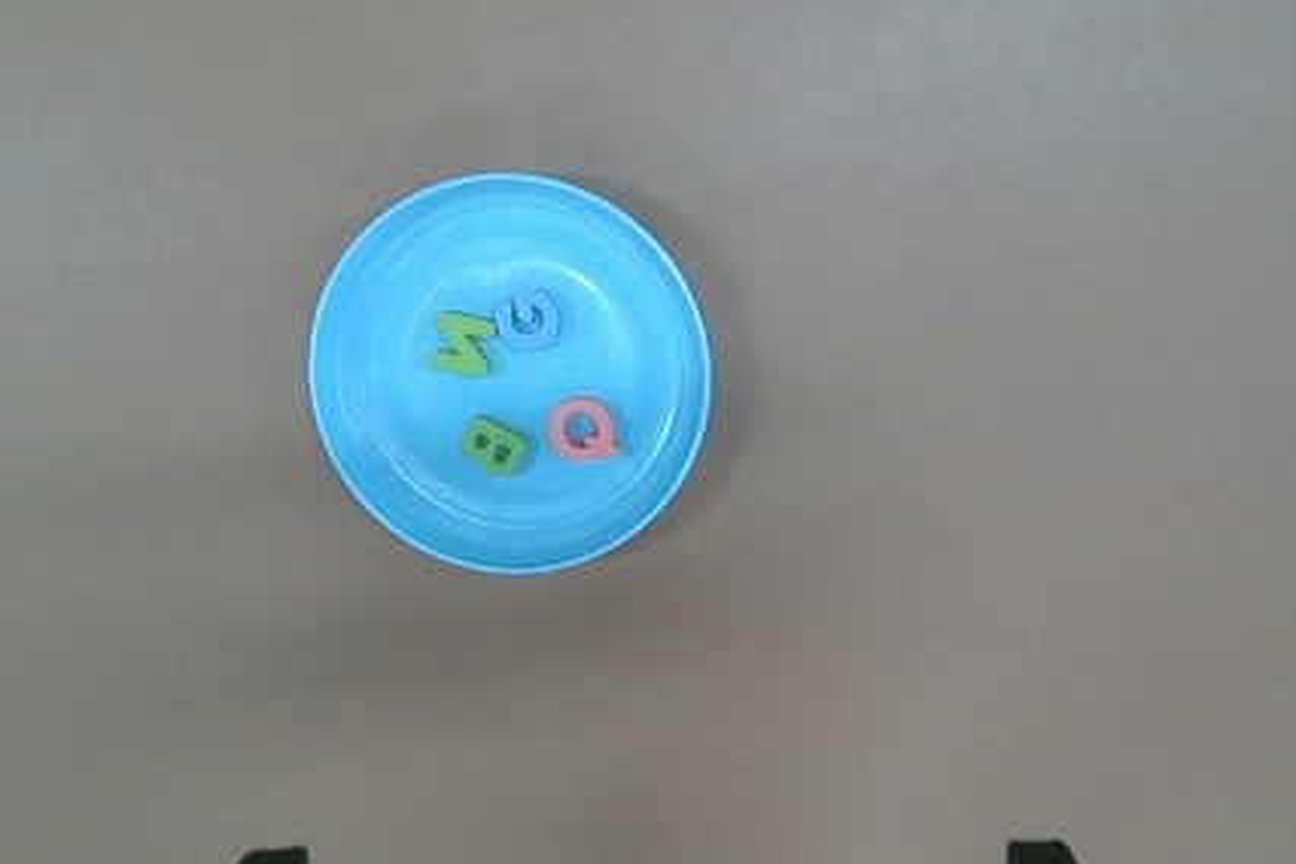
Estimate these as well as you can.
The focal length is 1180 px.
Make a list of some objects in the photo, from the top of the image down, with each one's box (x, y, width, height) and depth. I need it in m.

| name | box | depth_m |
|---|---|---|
| blue plate | [310, 173, 402, 402] | 0.599 |
| green letter | [429, 310, 67, 67] | 0.593 |
| green letter | [462, 417, 67, 61] | 0.601 |

